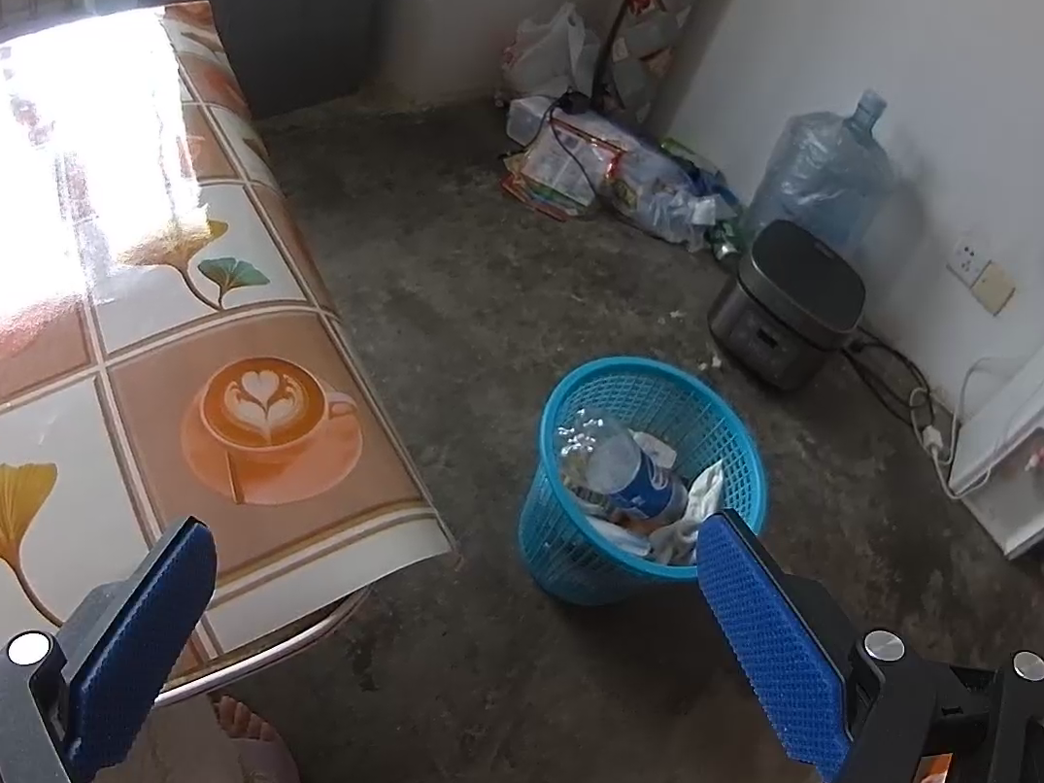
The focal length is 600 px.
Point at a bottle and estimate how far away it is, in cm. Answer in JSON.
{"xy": [601, 458], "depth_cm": 55.0}
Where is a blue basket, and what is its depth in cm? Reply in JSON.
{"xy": [650, 396], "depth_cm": 67.3}
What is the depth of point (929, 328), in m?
1.08
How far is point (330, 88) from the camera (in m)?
1.33
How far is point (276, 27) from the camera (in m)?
1.09
